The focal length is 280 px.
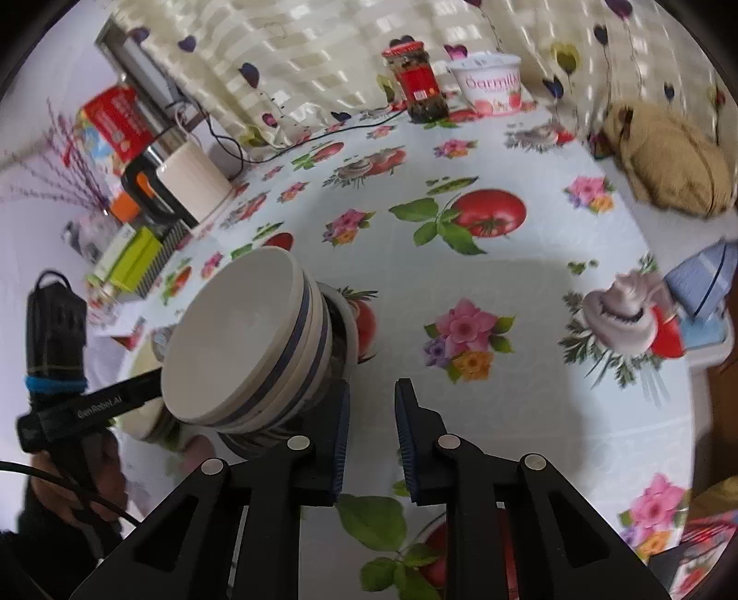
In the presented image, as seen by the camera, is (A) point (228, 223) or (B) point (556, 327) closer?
(B) point (556, 327)

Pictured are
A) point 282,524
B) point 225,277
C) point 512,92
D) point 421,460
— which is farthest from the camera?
point 512,92

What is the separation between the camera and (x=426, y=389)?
0.163 m

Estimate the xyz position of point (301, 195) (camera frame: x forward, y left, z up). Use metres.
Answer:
(0.375, 0.096, 0.170)

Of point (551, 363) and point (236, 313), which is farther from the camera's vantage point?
point (236, 313)

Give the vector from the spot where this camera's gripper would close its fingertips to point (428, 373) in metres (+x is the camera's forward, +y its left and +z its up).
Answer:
(0.039, -0.036, 0.000)

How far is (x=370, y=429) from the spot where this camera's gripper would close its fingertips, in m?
0.049

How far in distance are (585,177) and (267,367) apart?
29.9 cm

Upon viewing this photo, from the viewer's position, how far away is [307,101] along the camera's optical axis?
0.454 m

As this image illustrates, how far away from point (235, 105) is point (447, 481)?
2.377 ft

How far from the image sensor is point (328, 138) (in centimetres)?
49.2

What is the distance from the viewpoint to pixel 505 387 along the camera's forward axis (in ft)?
0.469

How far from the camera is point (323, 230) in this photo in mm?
299

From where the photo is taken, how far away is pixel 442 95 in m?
0.330

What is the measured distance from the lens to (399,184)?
0.288m

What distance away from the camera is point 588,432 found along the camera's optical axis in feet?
0.353

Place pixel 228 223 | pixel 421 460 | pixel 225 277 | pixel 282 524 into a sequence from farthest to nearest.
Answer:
pixel 228 223, pixel 225 277, pixel 421 460, pixel 282 524

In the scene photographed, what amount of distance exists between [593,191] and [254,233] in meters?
0.414

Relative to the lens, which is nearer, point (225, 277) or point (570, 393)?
point (570, 393)

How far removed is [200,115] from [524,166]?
2.486 ft

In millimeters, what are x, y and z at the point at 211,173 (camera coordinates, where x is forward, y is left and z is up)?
(479, 330, 295)

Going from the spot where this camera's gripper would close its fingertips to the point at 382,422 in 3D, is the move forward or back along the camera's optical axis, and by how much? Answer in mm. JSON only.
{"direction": "forward", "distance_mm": 35}

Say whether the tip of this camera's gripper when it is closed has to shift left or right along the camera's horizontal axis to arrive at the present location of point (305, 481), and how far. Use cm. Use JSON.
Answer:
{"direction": "left", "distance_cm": 1.8}

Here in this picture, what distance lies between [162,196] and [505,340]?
627 millimetres

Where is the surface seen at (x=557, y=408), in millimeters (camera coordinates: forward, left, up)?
(123, -103, -51)

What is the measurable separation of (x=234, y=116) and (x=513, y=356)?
0.668 meters

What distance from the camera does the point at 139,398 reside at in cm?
12.4
